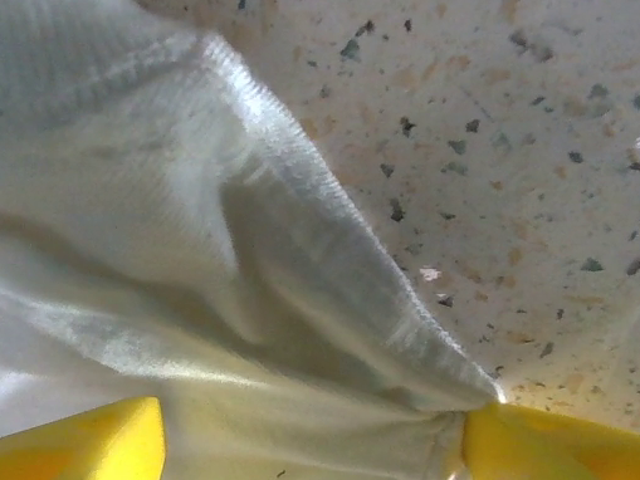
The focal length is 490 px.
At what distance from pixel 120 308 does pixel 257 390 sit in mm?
29

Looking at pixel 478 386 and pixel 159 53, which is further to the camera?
pixel 478 386

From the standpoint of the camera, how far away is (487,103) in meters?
0.06

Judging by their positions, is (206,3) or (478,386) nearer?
(206,3)

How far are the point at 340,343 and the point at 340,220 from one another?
23 mm

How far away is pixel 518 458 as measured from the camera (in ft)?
0.25

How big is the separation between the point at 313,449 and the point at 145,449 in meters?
0.03

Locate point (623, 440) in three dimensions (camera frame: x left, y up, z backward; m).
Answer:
(-0.044, -0.029, -0.072)

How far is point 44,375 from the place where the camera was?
0.10 metres

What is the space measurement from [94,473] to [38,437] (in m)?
0.01

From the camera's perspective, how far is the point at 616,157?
6.3 centimetres

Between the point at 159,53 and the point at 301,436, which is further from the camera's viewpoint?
the point at 301,436

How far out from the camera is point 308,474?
0.10 m

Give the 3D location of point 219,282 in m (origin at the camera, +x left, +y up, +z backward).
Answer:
(0.017, -0.007, -0.082)

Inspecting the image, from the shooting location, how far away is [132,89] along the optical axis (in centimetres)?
6.7

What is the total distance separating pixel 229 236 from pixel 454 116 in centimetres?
3.8

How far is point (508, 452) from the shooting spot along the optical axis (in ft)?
0.26

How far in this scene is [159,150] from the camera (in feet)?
0.23

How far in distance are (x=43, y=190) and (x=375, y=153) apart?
0.05 m

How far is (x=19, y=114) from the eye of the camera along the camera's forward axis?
7.0 cm

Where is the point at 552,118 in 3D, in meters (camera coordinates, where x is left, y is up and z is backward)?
(-0.029, 0.015, -0.062)
